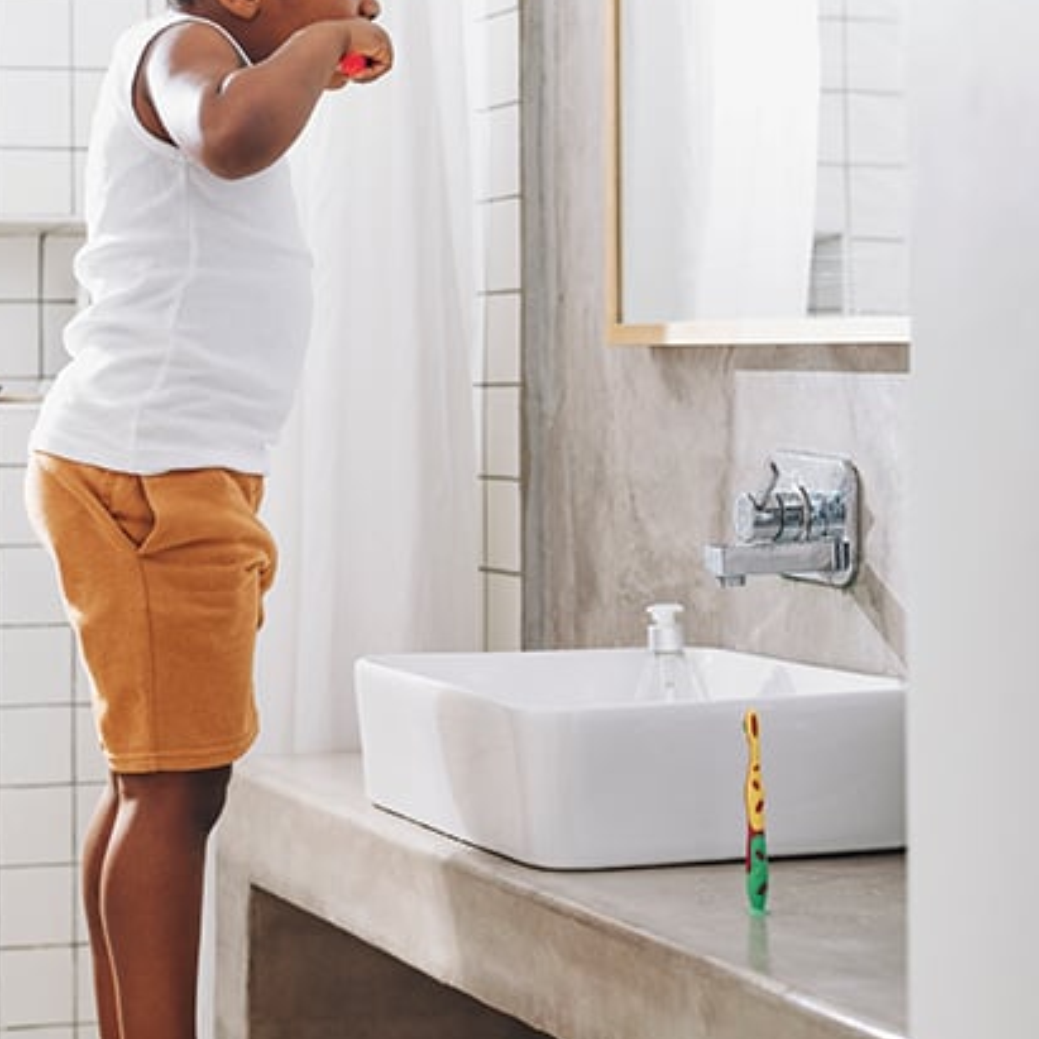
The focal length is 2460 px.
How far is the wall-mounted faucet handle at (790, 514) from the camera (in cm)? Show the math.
Edge pixels: (734, 516), (846, 512)
Physical size ≈ 11.1 cm
Size in the image = √((846 - 734)² + (516 - 512)²) = 112 px
Depth = focal length · physical size / size in the image = 2460 · 11.1 / 112 = 243.8 cm
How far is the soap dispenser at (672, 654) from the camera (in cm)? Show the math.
Edge pixels: (672, 602), (672, 702)
Physical size ≈ 10.5 cm
Size in the image = 702 - 602 = 100 px
Depth = focal length · physical size / size in the image = 2460 · 10.5 / 100 = 258.3 cm
